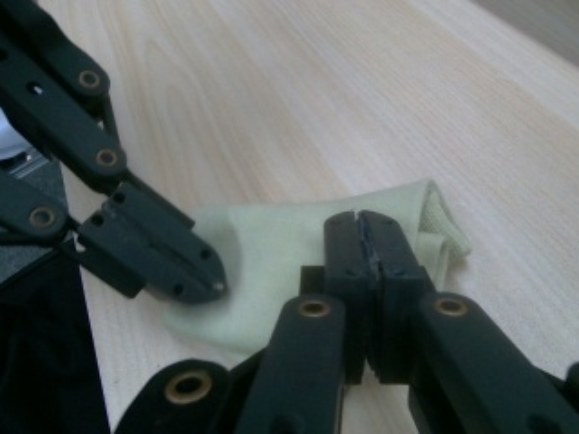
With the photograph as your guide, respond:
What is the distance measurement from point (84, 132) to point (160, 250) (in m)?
0.04

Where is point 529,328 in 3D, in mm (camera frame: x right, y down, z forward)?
(71, 33, 110)

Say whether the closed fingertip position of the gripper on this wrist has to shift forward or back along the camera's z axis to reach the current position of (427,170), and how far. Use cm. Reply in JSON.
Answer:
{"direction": "forward", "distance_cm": 3.3}

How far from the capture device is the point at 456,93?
156 mm

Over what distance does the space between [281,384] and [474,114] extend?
136 millimetres

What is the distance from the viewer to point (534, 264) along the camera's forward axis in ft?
0.39

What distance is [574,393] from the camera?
0.174 feet

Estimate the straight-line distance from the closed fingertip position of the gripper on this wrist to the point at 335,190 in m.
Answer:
0.04

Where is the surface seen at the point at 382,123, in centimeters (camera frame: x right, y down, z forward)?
(3.9, -3.9, 16.0)

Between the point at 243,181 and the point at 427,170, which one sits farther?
the point at 243,181

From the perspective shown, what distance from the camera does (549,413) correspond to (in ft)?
0.15

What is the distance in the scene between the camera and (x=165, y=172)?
182 mm

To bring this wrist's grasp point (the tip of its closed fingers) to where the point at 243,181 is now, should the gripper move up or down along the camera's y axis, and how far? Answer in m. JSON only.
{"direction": "up", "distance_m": 0.023}

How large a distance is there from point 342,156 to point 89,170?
0.09 meters

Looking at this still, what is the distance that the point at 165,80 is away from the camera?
0.699 feet

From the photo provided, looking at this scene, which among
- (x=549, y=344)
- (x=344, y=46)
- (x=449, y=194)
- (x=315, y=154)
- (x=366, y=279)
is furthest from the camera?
(x=344, y=46)

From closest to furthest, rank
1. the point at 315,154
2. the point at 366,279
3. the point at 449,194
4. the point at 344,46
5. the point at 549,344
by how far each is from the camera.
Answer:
1. the point at 366,279
2. the point at 549,344
3. the point at 449,194
4. the point at 315,154
5. the point at 344,46

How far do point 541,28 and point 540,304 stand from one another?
0.12 meters

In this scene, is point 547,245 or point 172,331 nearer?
point 547,245

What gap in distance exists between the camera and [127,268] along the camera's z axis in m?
0.10

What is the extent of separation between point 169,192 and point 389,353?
0.13m

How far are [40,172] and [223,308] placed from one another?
3.946ft

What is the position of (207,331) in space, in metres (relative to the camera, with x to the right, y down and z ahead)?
(-0.023, 0.033, 0.114)

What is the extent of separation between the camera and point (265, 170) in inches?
6.54

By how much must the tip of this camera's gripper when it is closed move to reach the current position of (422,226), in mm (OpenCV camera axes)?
(21, -6, 2)

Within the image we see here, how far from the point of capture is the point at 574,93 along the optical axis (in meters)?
0.14

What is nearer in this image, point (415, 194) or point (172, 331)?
point (415, 194)
